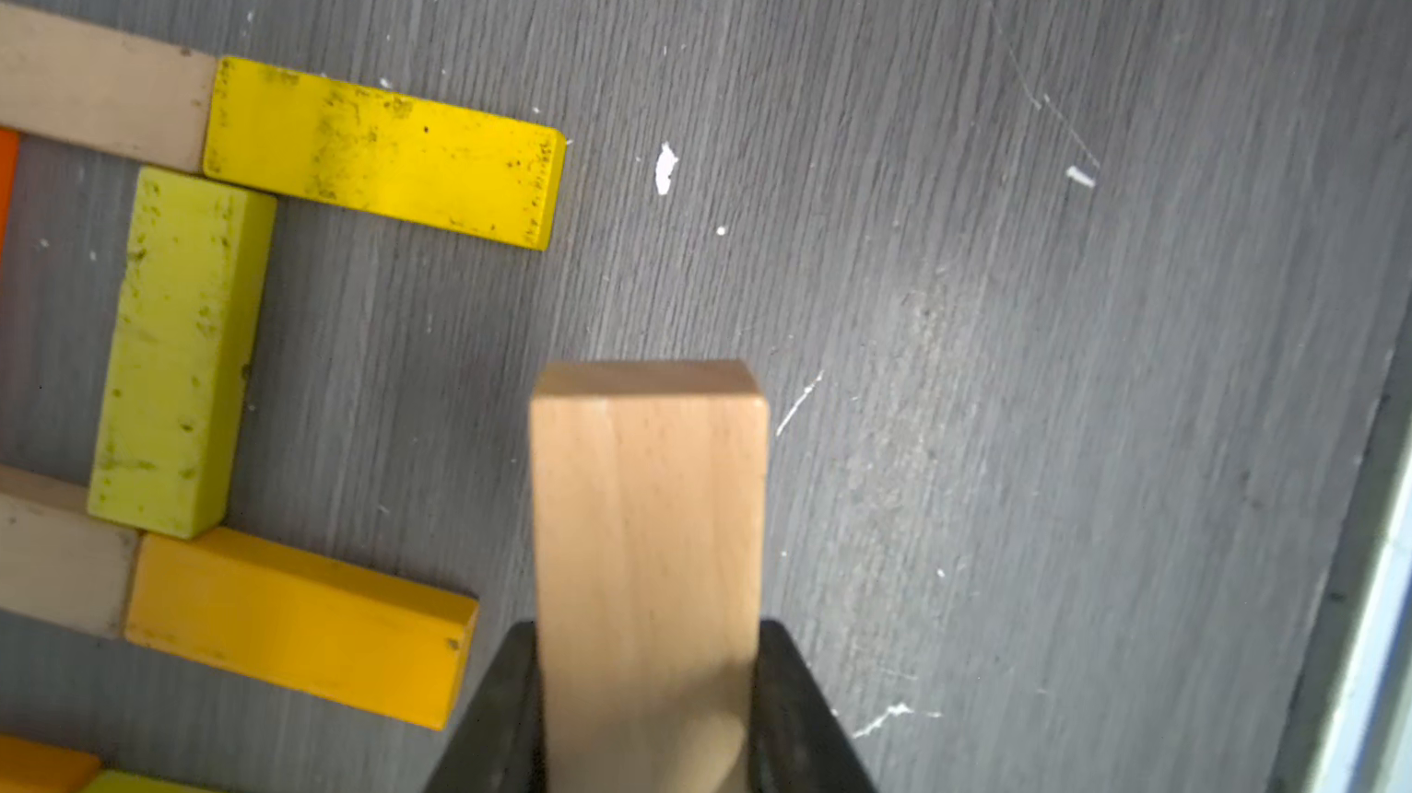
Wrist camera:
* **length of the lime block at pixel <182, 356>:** 3.5 inches
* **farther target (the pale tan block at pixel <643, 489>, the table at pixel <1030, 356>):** the table
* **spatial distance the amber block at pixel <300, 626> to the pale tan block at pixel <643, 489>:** 5.6 inches
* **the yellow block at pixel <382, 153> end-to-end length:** 3.6 inches
